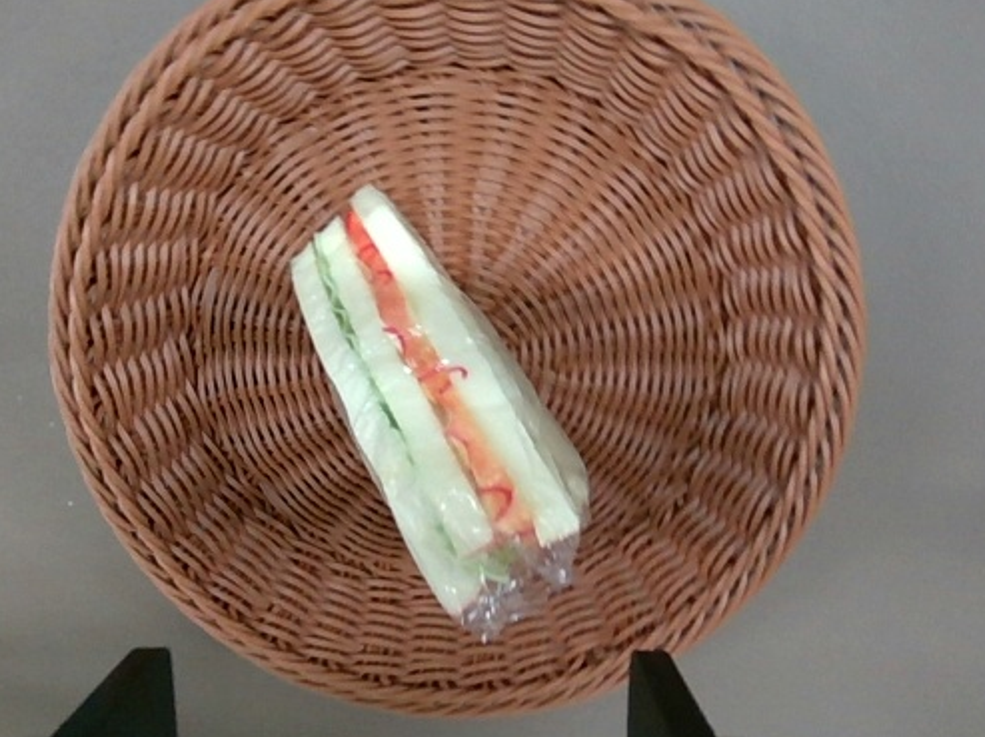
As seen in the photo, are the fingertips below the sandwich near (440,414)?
yes
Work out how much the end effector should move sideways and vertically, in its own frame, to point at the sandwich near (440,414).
0.005 m right / 0.039 m up
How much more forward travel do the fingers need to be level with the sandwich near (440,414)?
0.081 m
